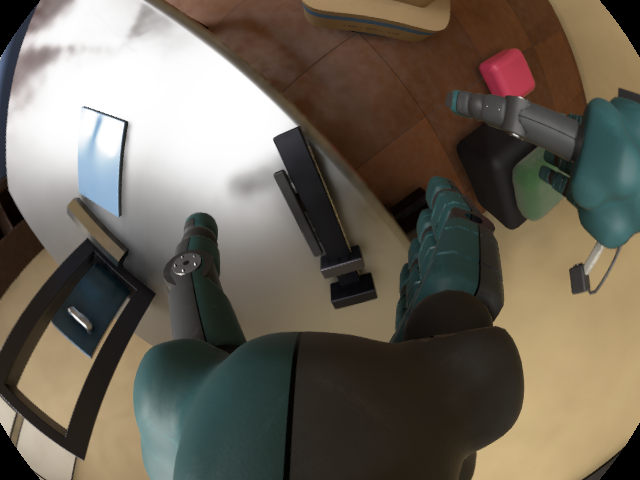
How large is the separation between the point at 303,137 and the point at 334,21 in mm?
732

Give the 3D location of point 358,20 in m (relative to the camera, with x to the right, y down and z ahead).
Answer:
(0.126, -0.716, 0.463)

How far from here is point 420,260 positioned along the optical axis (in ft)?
0.436

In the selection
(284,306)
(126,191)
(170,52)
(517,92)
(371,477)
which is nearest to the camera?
(371,477)

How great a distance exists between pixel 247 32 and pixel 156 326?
1041 millimetres

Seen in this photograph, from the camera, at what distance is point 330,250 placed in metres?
0.239

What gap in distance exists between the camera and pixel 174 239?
0.254 metres

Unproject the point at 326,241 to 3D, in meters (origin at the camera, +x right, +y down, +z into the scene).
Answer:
(0.007, 0.002, 0.233)

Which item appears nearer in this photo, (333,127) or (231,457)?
(231,457)

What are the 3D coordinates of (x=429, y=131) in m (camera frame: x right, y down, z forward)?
(0.474, -0.470, 0.802)

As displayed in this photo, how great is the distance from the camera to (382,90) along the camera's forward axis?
72.0cm

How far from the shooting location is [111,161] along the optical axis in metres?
0.179

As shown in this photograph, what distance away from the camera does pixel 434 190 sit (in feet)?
0.439

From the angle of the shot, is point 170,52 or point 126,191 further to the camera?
point 126,191

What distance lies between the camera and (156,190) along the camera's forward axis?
214mm

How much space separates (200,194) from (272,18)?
0.874 metres

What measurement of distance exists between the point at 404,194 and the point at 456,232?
0.989 m

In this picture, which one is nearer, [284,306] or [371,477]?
[371,477]

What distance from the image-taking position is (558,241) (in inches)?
22.46

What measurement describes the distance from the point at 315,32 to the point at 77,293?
1037 mm

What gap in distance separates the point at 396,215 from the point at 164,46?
91.8 centimetres

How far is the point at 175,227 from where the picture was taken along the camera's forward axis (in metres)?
0.243

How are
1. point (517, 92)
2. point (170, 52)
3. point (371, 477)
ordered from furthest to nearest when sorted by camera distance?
point (517, 92), point (170, 52), point (371, 477)
